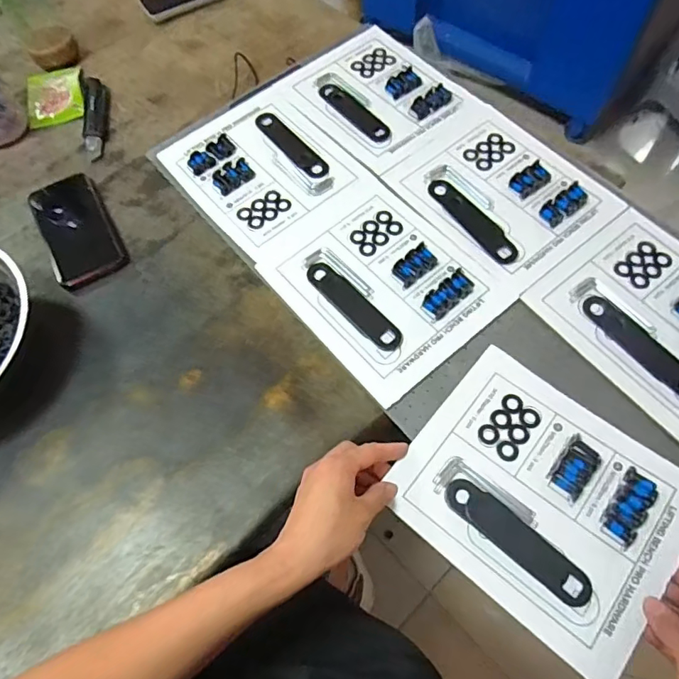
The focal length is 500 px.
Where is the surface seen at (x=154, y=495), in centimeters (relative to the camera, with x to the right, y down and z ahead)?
(-17.3, 14.6, 46.6)

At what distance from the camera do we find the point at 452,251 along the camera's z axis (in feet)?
1.836

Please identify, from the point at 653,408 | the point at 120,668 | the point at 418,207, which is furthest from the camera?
the point at 418,207

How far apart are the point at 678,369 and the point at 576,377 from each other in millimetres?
101

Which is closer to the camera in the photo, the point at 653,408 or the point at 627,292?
the point at 653,408

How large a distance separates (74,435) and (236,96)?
0.496 metres

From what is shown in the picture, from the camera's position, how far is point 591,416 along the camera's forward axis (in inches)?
18.75

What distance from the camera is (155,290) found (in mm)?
571

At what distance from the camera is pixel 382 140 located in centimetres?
64.1

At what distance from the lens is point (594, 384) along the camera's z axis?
48.9cm

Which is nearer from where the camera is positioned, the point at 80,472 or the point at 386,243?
the point at 80,472

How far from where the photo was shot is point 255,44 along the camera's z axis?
2.482 ft

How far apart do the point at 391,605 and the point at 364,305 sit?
0.788 m

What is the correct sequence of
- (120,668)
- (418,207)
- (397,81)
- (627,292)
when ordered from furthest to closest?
(397,81), (418,207), (627,292), (120,668)

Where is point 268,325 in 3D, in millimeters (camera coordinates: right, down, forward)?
(-77, -15, 541)

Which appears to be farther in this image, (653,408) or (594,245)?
(594,245)

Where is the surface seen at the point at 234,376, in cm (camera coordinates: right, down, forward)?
(-10.9, 3.8, 51.7)

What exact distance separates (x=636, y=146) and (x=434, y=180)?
1.415 metres

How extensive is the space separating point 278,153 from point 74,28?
0.464 metres

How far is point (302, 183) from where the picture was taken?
0.616 metres

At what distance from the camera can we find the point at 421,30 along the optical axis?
67.28 inches

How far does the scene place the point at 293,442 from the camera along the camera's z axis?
0.484 meters

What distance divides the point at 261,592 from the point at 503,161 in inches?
21.42
